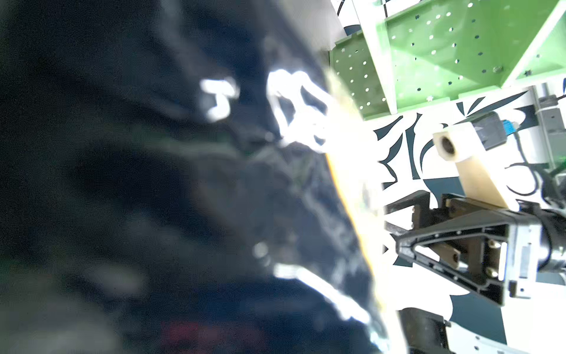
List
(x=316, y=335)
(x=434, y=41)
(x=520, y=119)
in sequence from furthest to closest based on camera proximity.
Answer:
(x=520, y=119)
(x=434, y=41)
(x=316, y=335)

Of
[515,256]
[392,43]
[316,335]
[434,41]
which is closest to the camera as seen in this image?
[316,335]

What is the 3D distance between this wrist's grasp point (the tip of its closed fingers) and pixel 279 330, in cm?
3.1

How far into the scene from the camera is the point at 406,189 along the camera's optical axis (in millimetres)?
666

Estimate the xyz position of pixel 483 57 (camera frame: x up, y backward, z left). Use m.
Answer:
(0.168, -0.319, -0.313)

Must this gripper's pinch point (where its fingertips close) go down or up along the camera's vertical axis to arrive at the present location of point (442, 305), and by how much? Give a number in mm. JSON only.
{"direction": "down", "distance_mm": 328}

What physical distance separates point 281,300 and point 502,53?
1.428ft

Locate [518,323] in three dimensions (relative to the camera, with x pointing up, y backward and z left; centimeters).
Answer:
(-36.8, -50.2, -57.8)

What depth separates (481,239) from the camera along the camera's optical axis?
163 mm

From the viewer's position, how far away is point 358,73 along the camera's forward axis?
42.8 cm

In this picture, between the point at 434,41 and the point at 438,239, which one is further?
the point at 434,41

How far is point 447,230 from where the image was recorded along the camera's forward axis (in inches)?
6.59

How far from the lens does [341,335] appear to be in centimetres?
16.9

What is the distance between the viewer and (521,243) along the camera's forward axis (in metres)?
0.150

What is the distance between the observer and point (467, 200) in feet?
0.681

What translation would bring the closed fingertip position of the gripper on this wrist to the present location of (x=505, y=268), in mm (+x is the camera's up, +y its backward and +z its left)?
(-21, -59, -167)

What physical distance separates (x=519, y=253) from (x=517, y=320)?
0.614 m

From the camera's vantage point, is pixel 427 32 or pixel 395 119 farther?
pixel 395 119

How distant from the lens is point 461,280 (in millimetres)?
170

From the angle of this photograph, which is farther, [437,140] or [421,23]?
[421,23]

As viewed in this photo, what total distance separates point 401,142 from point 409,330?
52.1 centimetres

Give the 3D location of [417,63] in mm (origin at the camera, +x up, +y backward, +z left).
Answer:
(187, -374, -240)

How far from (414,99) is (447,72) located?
0.206 ft

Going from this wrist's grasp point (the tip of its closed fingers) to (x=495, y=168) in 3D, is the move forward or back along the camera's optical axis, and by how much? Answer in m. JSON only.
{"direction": "forward", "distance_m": 0.090}

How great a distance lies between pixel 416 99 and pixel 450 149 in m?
0.202

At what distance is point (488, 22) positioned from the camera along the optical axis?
32.3 centimetres

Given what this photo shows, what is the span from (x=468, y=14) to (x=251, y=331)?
52.4 centimetres
